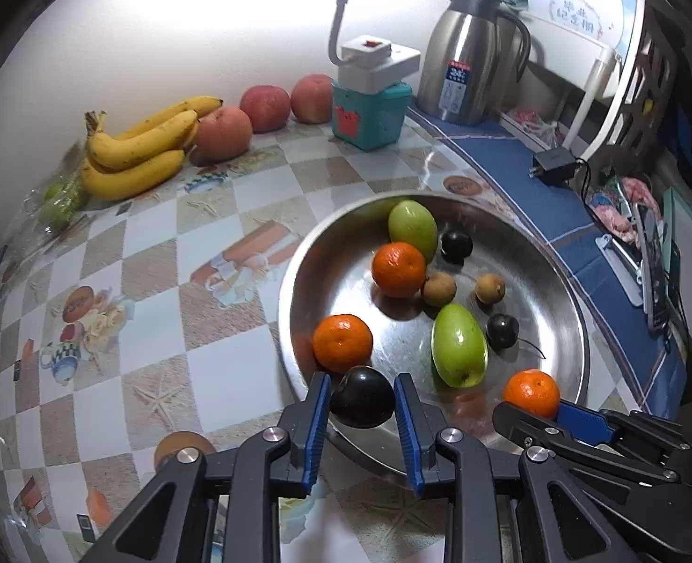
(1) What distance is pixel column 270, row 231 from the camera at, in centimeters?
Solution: 24.8 cm
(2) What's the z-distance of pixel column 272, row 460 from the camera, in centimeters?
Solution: 6.6 cm
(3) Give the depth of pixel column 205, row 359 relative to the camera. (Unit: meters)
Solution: 0.182 m
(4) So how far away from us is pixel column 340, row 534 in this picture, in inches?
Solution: 4.8 in
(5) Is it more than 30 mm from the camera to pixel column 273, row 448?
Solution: yes
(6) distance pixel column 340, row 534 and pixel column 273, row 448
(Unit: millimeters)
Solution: 117 mm
